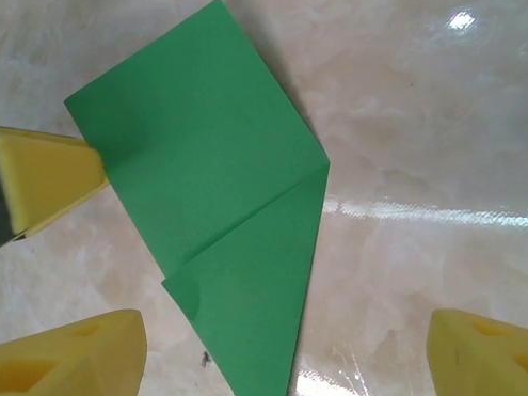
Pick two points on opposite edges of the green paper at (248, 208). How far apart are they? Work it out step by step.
Physical size ≈ 9.0 cm
Edge pixels: (160, 265), (326, 159)
Size in the image = √((326 − 160)² + (265 − 159)²) = 197 px
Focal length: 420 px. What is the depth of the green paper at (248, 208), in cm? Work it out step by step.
Distance = focal length × physical size / size in the image = 420 × 9.0 / 197 = 19.2 cm
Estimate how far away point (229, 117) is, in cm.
19.0
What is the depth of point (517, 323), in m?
0.142
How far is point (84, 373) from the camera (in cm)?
6.7
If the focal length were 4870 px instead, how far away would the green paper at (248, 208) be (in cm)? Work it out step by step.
Distance = focal length × physical size / size in the image = 4870 × 9.0 / 197 = 222.5 cm
